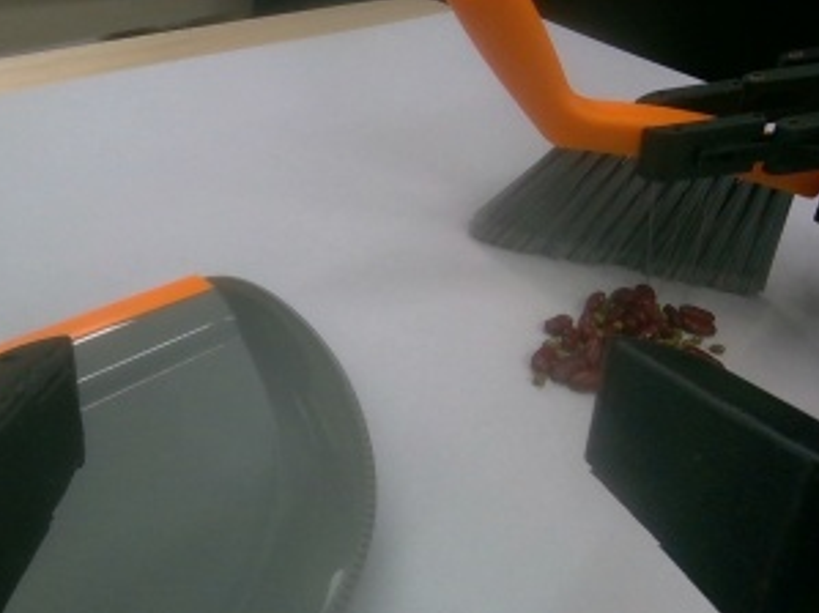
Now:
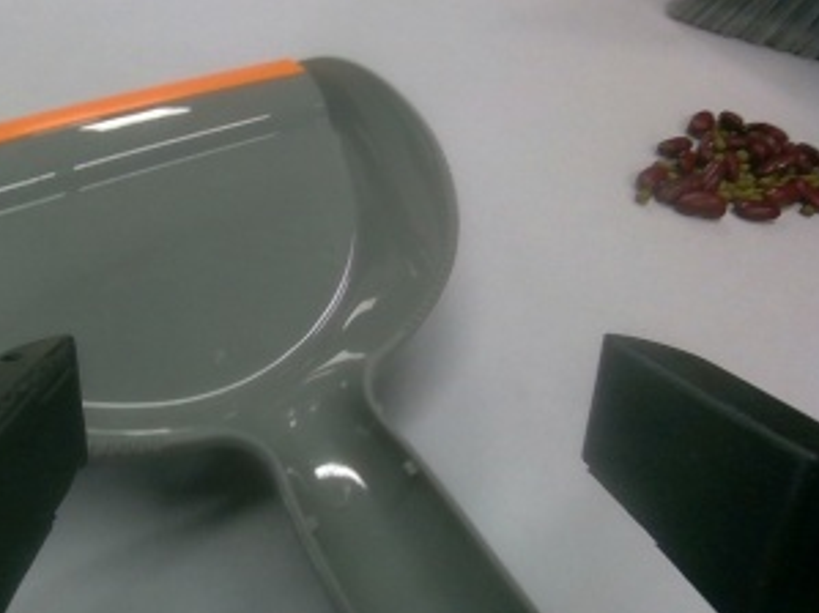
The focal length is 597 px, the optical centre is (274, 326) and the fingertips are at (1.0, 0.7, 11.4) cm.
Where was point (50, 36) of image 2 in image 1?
out of view
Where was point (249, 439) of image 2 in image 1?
out of view
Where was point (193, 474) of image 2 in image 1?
out of view
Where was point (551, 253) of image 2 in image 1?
[467, 452]
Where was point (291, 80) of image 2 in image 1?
[204, 296]
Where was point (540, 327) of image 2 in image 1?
[470, 538]
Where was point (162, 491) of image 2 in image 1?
out of view
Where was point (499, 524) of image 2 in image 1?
out of view
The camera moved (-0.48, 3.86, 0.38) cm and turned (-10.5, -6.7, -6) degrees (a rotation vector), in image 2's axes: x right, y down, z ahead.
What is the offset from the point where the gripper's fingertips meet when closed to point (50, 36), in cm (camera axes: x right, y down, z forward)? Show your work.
Match in image 1: out of view, so can't triangulate
Depth by eye ~ 23.9 cm
Right of the camera ~ -9.1 cm
Down from the camera ~ -11.7 cm
From the fingertips = (right, down, depth) - fingertips = (-9.1, -11.7, 23.9) - (1.0, 0.7, 11.4) = (-10.1, -12.4, 12.5) cm
Is that point where the fingertips would close? no
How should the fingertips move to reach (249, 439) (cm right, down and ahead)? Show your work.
Match in image 1: out of view, so can't triangulate
Depth by eye ~ 14.8 cm
Right of the camera = (x - centre x) * depth / focal length = (249 - 274) * 14.8 / 597 = -0.6 cm
Down from the camera = (y - centre y) * depth / focal length = (439 - 326) * 14.8 / 597 = 2.8 cm
From the fingertips = (right, down, depth) - fingertips = (-0.6, 2.8, 14.8) - (1.0, 0.7, 11.4) = (-1.6, 2.1, 3.4) cm
Is that point where the fingertips would close? no
